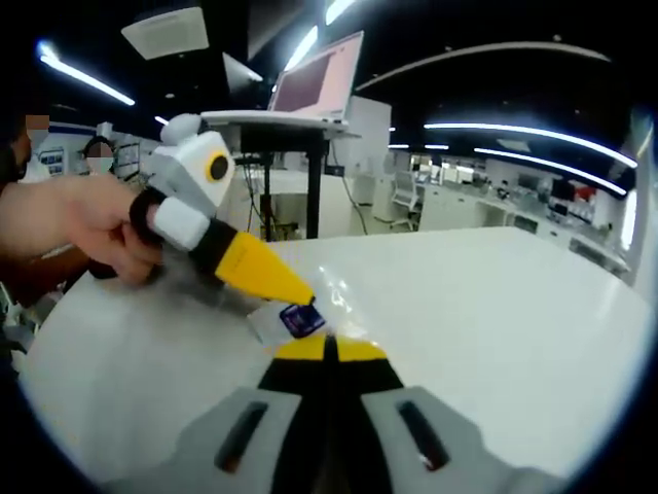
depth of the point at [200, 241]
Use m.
Roughly 0.1 m.

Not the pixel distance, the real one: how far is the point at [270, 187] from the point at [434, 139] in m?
Roughly 4.5 m.

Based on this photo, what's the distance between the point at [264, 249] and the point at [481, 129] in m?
Roughly 5.4 m.

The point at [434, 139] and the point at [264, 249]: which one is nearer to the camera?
The point at [264, 249].

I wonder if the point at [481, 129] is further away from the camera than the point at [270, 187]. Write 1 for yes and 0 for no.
1

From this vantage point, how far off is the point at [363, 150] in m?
Roughly 4.1 m.

